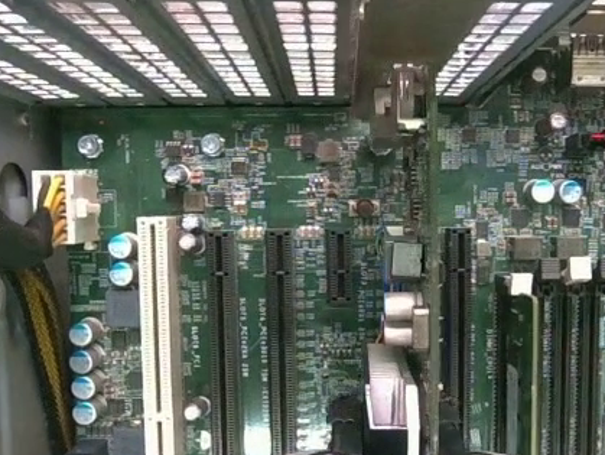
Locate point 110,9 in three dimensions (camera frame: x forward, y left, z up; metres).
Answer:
(0.112, 0.036, 0.041)

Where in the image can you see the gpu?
(396, 332)

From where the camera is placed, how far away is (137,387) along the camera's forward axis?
203 millimetres

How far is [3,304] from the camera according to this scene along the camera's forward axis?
0.169m

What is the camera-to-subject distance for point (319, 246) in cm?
20.0

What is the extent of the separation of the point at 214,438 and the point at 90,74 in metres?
0.125

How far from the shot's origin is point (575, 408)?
0.194 m

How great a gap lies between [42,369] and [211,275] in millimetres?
63

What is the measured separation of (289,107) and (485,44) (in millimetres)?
84

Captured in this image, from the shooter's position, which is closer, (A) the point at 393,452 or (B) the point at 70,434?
(A) the point at 393,452

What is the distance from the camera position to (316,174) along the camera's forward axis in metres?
0.200

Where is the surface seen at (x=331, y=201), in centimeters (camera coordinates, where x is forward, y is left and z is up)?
(20.0, -1.0, 0.9)

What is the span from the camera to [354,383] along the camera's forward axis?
0.200m

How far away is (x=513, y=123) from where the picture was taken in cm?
19.6

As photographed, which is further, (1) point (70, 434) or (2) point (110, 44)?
(1) point (70, 434)

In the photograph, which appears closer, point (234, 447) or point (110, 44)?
point (110, 44)

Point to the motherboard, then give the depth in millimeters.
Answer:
(288, 174), 201 millimeters

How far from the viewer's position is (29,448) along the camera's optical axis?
0.624ft

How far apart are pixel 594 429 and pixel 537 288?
2.37 inches
